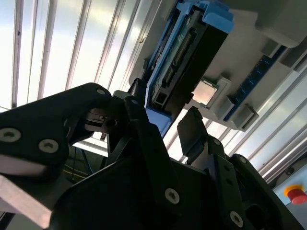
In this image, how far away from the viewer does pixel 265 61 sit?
9.92 inches

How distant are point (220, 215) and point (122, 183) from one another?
37 mm

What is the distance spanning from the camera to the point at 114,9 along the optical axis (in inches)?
9.60

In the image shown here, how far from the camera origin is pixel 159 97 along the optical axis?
13.5 cm

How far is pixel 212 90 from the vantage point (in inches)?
10.96

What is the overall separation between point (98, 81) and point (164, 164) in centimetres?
24.9

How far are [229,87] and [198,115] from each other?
172 millimetres

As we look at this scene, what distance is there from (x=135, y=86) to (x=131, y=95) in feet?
0.07

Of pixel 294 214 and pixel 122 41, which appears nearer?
pixel 122 41

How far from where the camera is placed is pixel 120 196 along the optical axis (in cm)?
6.5

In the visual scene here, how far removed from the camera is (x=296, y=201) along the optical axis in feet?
1.14

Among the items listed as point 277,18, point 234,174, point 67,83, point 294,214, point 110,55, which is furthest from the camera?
point 294,214

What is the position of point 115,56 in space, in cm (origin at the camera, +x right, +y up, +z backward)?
(-5.4, 8.4, -27.6)

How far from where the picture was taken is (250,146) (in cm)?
36.0

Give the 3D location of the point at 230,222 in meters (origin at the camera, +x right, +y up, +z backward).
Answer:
(0.027, -0.037, -0.065)

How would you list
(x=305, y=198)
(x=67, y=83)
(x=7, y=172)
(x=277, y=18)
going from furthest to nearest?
(x=305, y=198) → (x=67, y=83) → (x=277, y=18) → (x=7, y=172)

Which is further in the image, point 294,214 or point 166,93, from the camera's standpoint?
point 294,214

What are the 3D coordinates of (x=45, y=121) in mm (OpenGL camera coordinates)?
(-41, -3, -71)

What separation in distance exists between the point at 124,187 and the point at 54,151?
27 millimetres

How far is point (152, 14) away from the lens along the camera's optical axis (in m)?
0.25

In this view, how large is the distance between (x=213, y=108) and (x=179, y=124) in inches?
6.59

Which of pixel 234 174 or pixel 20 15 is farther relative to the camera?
pixel 20 15

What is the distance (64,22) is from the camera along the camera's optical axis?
0.25 m
